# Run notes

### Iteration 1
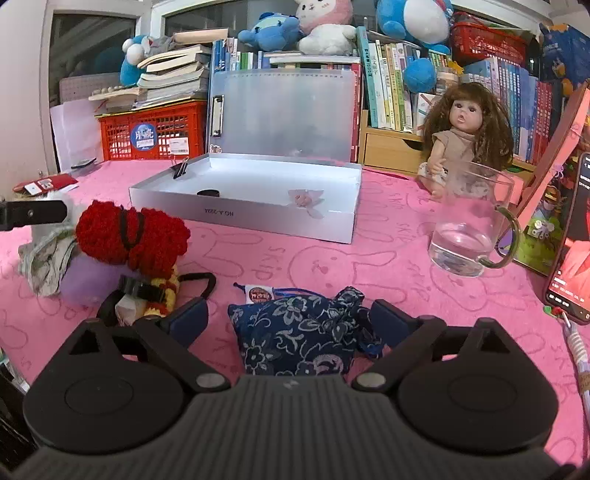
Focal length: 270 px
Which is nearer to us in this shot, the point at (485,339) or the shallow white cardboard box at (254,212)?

the point at (485,339)

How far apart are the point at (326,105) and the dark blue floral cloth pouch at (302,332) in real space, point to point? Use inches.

20.4 inches

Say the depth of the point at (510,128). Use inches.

15.0 inches

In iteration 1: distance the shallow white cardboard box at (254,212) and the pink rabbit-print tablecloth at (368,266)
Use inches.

5.2 inches

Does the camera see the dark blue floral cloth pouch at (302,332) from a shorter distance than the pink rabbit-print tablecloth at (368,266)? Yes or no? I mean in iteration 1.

yes


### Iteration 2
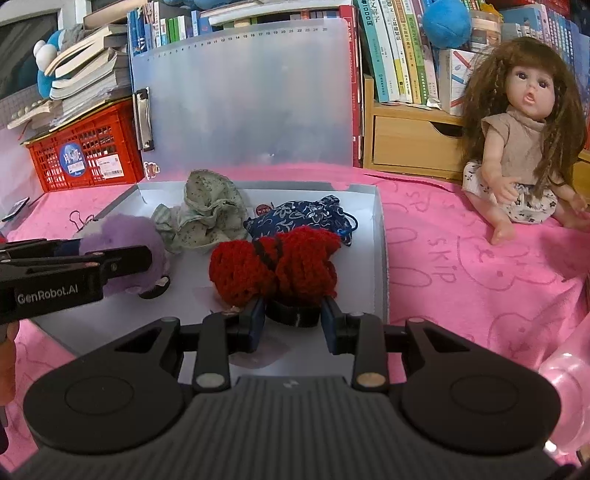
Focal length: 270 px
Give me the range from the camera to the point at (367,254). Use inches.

9.0 inches

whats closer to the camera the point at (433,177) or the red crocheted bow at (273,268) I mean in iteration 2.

the red crocheted bow at (273,268)

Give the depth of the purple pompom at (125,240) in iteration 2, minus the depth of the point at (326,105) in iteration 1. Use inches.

-14.0 inches

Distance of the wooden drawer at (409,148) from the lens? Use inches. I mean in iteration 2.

13.5 inches

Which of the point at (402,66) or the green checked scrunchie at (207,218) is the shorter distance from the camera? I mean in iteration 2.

the green checked scrunchie at (207,218)

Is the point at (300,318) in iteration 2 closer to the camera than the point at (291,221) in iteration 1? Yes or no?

yes

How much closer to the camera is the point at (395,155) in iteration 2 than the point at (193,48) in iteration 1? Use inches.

6.2 inches

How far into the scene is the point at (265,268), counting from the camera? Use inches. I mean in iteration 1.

9.6 inches

